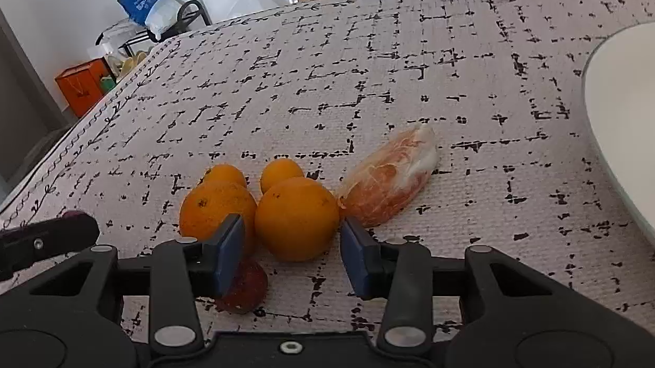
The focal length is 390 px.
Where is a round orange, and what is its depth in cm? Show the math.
Pixel: (297, 226)
Endpoints: (267, 189), (327, 249)
Apparent span = sqrt((327 - 267)**2 + (249 - 189)**2) = 85 px
Actual span ~ 3.7 cm
Distance from the camera = focal length * actual span / apparent span = 390 * 3.7 / 85 = 17.0 cm
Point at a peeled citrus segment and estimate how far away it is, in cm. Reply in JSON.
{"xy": [390, 182], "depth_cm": 17.2}
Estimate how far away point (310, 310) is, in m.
0.152
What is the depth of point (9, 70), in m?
2.130
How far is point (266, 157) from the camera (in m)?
0.240
